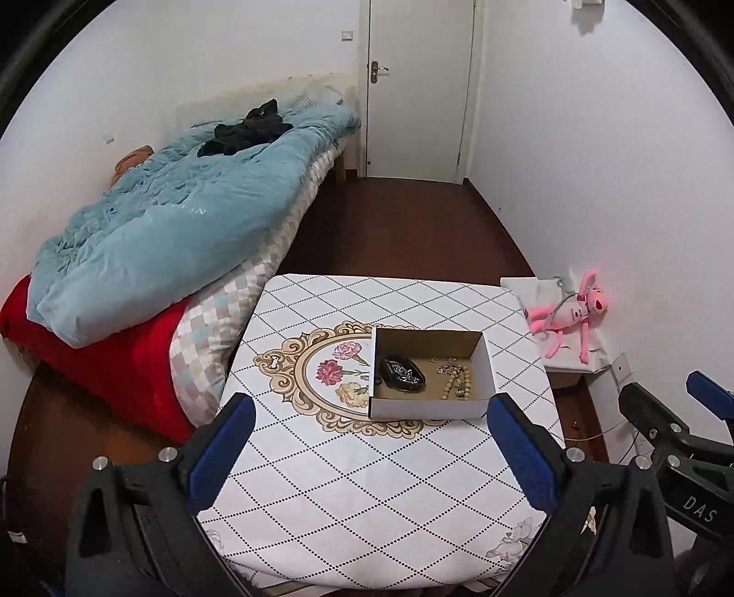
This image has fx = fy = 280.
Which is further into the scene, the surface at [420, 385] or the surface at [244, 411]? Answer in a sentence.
The surface at [420, 385] is the farther one.
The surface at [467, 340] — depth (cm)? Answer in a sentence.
It's roughly 42.3 cm from the lens.
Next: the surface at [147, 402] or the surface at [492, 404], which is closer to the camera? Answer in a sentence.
The nearer one is the surface at [492, 404].
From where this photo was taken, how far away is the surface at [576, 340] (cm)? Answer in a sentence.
The depth is 77.6 cm.
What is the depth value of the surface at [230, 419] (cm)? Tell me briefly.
8.6 cm, roughly.
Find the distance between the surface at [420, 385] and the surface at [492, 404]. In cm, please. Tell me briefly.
About 31.7 cm.
